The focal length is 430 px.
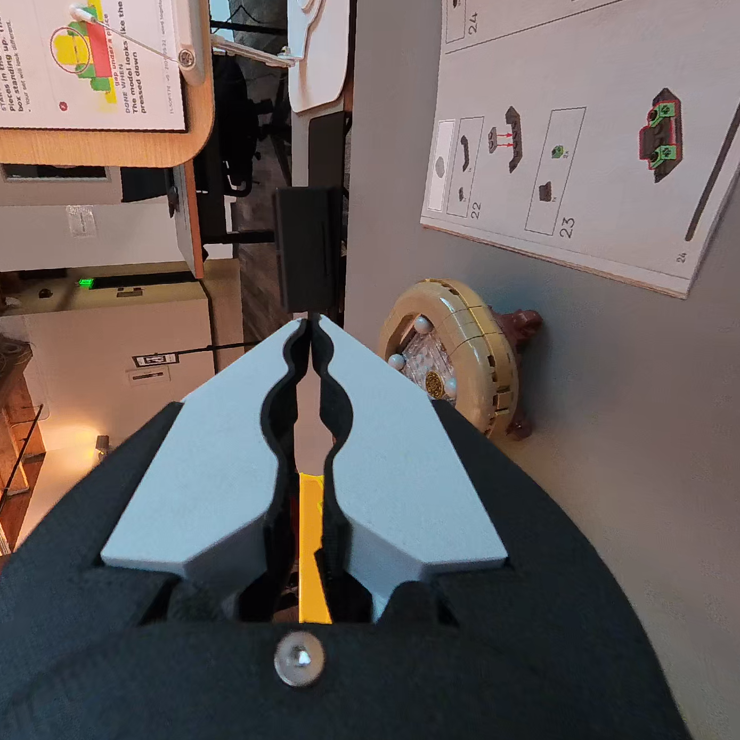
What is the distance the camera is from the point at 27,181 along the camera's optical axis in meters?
3.277

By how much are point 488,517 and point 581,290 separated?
17.2 centimetres

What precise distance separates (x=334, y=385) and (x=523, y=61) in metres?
0.211

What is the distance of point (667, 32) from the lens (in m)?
0.167

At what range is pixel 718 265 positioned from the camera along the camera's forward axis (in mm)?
168

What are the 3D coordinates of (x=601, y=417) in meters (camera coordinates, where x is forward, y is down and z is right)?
(0.216, 0.022, 0.104)

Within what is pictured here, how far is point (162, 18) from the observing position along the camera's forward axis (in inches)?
11.60

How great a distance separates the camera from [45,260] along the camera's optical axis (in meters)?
3.615

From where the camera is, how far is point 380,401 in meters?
0.097

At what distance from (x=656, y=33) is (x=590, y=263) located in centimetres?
8.4

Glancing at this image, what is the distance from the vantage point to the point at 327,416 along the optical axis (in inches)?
4.34

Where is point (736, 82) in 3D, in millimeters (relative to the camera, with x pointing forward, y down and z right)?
(154, -93, 116)

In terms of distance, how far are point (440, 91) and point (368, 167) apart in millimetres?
103

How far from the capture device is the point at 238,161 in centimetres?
205.1

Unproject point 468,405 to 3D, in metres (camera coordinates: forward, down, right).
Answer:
(0.212, 0.016, 0.044)

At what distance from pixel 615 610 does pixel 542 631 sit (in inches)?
0.44

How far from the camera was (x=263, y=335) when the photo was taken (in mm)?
3955

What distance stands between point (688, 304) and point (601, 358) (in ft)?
0.136
